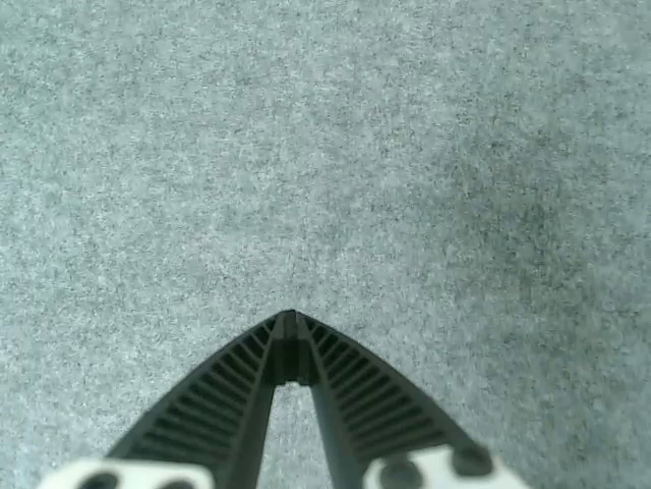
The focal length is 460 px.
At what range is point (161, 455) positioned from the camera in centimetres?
7.9

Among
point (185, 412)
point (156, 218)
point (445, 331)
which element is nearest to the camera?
point (185, 412)

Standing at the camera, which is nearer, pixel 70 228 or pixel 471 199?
pixel 471 199

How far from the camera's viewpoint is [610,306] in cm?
28.1

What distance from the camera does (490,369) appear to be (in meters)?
0.28

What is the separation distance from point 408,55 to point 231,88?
12.5 cm

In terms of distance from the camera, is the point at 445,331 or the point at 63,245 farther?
the point at 63,245

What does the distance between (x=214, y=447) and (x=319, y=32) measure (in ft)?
1.00

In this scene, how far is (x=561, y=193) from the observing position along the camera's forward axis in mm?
293

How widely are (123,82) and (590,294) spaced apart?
34.8 cm

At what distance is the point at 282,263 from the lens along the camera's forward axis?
30.6 cm

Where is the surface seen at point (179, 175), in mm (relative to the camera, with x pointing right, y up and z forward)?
(-101, 49, 323)

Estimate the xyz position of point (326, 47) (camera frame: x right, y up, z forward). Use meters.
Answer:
(0.002, 0.138, 0.321)

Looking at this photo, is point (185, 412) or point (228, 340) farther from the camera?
point (228, 340)

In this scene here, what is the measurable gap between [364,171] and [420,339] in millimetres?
115

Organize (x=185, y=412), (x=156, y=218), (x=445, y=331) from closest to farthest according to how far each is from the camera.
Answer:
(x=185, y=412) < (x=445, y=331) < (x=156, y=218)

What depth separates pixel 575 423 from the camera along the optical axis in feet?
0.90

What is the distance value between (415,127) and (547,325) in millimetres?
151

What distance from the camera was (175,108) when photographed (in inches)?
12.98

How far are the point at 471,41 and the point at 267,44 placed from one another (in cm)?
14.1

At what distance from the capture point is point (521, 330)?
285 millimetres

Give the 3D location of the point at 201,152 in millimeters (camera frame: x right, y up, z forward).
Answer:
(-86, 65, 323)

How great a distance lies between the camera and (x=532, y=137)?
29.9 cm
